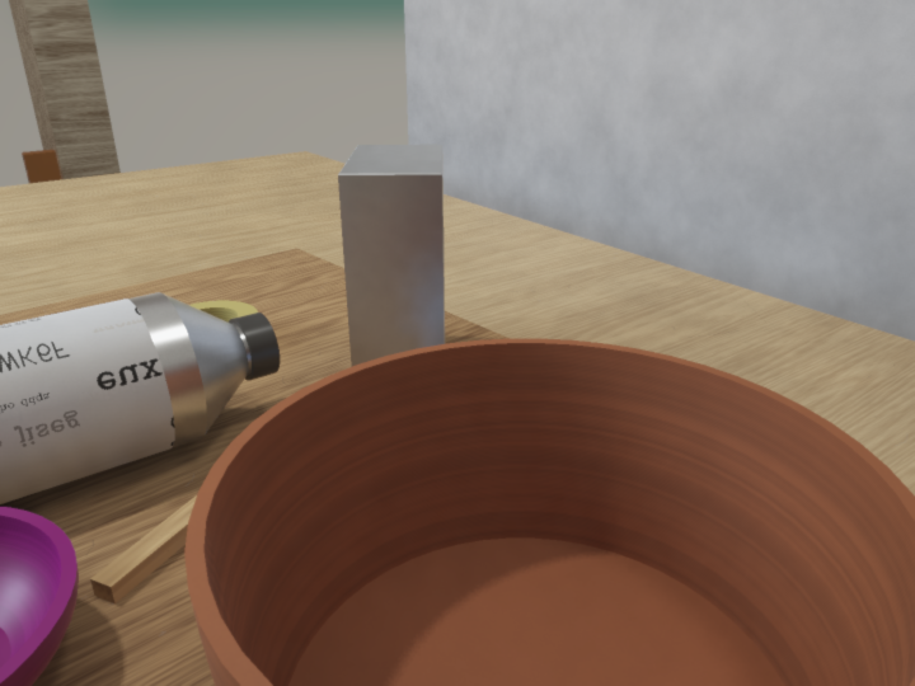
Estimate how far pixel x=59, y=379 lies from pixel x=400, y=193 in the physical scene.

15.7 centimeters.

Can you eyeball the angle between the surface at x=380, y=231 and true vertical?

0 deg.

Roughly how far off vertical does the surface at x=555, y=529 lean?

8 deg.

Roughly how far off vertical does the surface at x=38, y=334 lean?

75 deg.

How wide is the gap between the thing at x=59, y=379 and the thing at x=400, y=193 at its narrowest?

3.5 centimeters.

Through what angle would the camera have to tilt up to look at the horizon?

24 deg.

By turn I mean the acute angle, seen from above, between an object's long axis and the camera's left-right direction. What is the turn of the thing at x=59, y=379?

37 deg.

